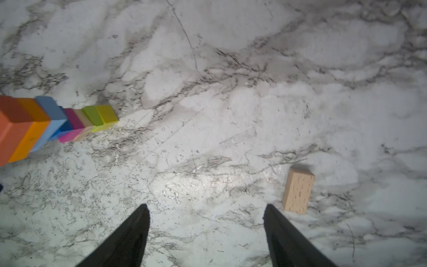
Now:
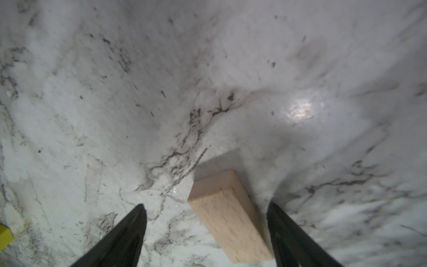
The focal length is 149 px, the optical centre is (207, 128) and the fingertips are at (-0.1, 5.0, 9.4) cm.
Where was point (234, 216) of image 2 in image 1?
[306, 188]
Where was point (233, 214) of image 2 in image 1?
[306, 187]
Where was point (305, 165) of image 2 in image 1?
[333, 184]
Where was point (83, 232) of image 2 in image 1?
[191, 157]
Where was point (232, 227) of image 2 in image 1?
[301, 192]
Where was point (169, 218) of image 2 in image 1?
[260, 177]
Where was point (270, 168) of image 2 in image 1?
[322, 179]
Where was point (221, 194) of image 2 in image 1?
[309, 176]
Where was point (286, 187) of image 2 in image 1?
[322, 189]
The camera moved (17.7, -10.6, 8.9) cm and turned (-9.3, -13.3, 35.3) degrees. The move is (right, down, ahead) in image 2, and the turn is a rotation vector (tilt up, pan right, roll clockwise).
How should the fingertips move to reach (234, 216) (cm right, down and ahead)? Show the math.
Same point in image 1: (306, 188)
Lens distortion: small
Corrected for the turn = (306, 188) rotated by (9.3, 13.3, -35.3) degrees = (376, 80)
Disparity in x = 376 - 234 = 142 px
Pixels from centre = 376 - 207 = 169 px
Depth = (focal length · move right - pixels from centre · move ahead) / disparity = (149 · 17.7 - 169 · 8.9) / 142 = (2637.3 - 1504.1) / 142 = 1133.2 / 142 = 8.0 cm
Right of the camera ≈ 1.5 cm
Down from the camera ≈ 4.5 cm
From the fingertips = (right, down, depth) - fingertips = (1.5, 4.5, 8.0) - (-0.1, 5.0, 9.4) = (1.6, -0.5, -1.4) cm
Would the fingertips close on that exact spot? maybe
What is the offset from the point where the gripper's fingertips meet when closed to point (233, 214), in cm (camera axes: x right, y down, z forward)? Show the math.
Same point in image 1: (306, 187)
Lens distortion: small
Corrected for the turn = (306, 187) rotated by (9.3, 13.3, -35.3) degrees = (375, 79)
Disparity in x = 375 - 233 = 142 px
Pixels from centre = 375 - 207 = 168 px
Depth = (focal length · move right - pixels from centre · move ahead) / disparity = (149 · 17.7 - 168 · 8.9) / 142 = (2637.3 - 1495.2) / 142 = 1142.1 / 142 = 8.0 cm
Right of the camera ≈ 1.4 cm
Down from the camera ≈ 4.4 cm
From the fingertips = (right, down, depth) - fingertips = (1.4, 4.4, 8.0) - (-0.1, 5.0, 9.4) = (1.5, -0.6, -1.4) cm
Would the fingertips close on that exact spot? maybe
